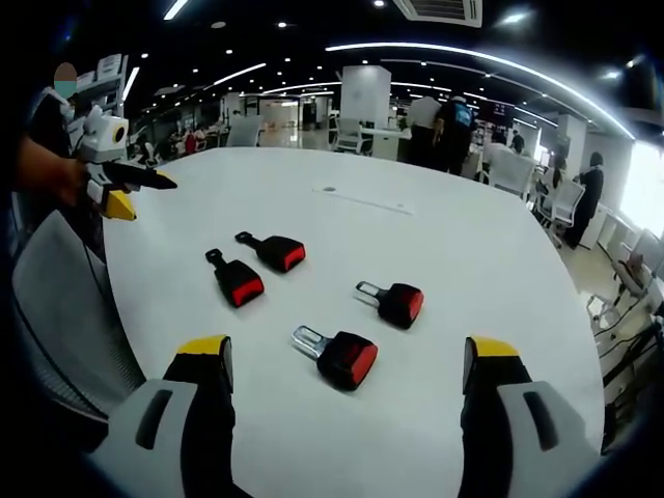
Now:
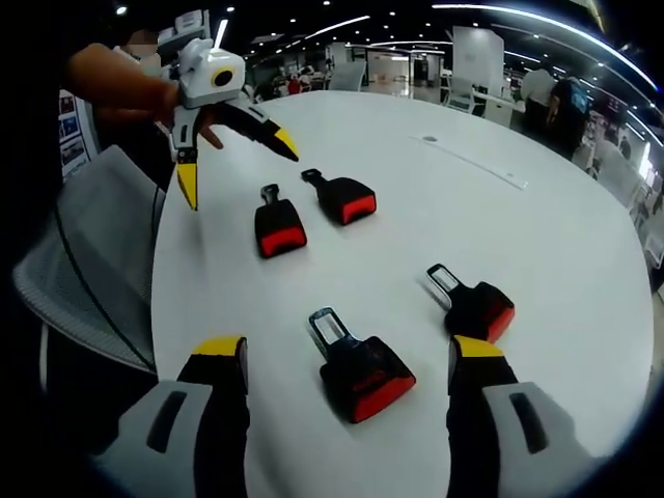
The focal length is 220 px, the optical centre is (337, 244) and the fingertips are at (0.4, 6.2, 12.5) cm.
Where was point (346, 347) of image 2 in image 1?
[325, 343]
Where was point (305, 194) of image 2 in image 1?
[247, 254]
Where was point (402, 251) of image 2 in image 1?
[333, 280]
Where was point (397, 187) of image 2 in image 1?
[314, 236]
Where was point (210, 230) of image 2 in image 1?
[169, 293]
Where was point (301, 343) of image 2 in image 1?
[291, 354]
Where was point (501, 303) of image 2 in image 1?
[411, 292]
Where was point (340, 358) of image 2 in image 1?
[325, 348]
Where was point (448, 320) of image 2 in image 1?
[380, 312]
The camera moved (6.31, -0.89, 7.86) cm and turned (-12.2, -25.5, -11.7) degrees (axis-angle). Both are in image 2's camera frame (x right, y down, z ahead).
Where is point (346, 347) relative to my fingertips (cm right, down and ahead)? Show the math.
In image 1: (325, 343)
Lens distortion: small
Corrected for the turn = (325, 343) rotated by (12.2, 25.5, 11.7) degrees = (409, 300)
Disparity in x = 409 - 346 = 63 px
Pixels from centre = 409 - 337 = 72 px
Depth = (focal length * move right - pixels from centre * move ahead) / disparity = (220 * 6.31 - 72 * 7.86) / 63 = (1388.2 - 565.92) / 63 = 822.28 / 63 = 13.1 cm
Right of the camera: about 0.5 cm
Down from the camera: about 6.6 cm
Offset = (right, down, depth) - fingertips = (0.5, 6.6, 13.1) - (0.4, 6.2, 12.5) = (0.1, 0.4, 0.6) cm
Is that point where the fingertips would close? maybe
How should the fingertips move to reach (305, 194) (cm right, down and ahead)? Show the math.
In image 1: (247, 254)
Lens distortion: too large to triangulate
Depth: about 31.7 cm
Right of the camera: about -4.8 cm
Down from the camera: about -7.4 cm
Offset = (right, down, depth) - fingertips = (-4.8, -7.4, 31.7) - (0.4, 6.2, 12.5) = (-5.2, -13.6, 19.2) cm
Is that point where the fingertips would close? no
